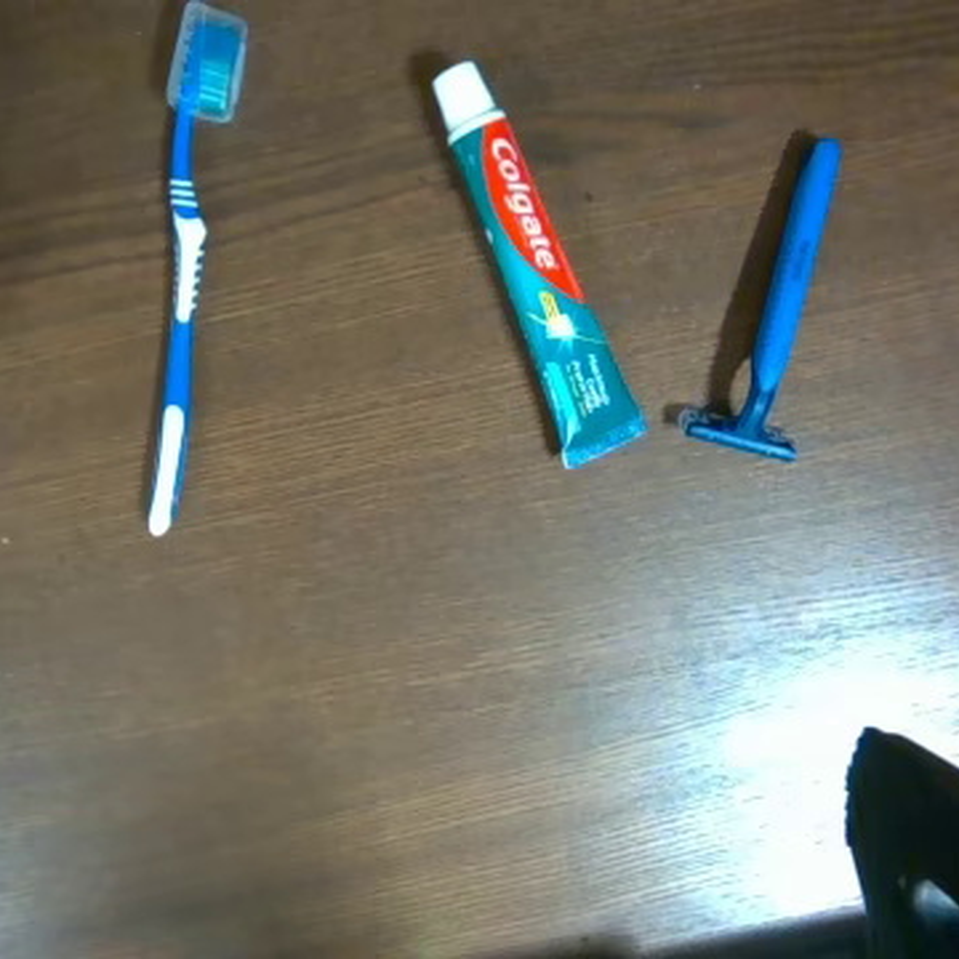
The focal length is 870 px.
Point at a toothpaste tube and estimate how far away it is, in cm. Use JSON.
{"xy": [598, 422], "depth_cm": 31.6}
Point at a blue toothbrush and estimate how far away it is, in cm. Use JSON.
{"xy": [206, 70], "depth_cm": 30.8}
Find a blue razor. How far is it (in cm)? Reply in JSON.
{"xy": [739, 430], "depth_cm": 31.4}
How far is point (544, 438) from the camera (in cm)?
32.7
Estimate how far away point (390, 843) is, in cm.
34.4
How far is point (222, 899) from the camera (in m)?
0.349
